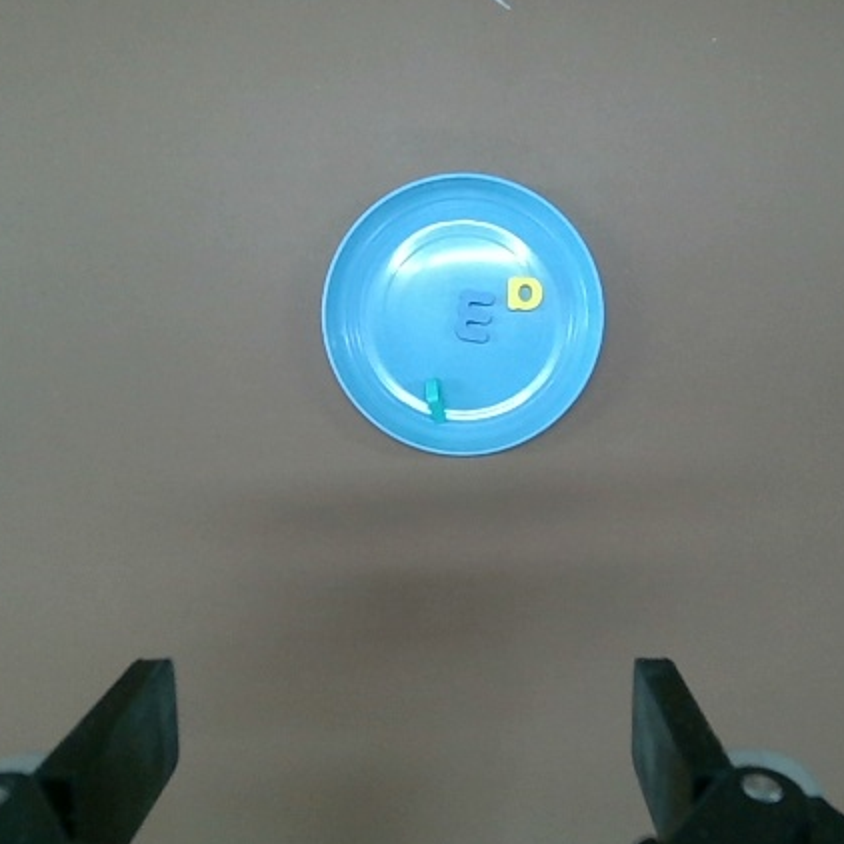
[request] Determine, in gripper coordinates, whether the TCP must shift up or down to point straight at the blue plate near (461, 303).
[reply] Shift up.
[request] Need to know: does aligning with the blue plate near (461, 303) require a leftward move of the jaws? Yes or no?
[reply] No
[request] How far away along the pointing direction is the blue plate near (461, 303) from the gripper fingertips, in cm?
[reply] About 40.3 cm, forward only.
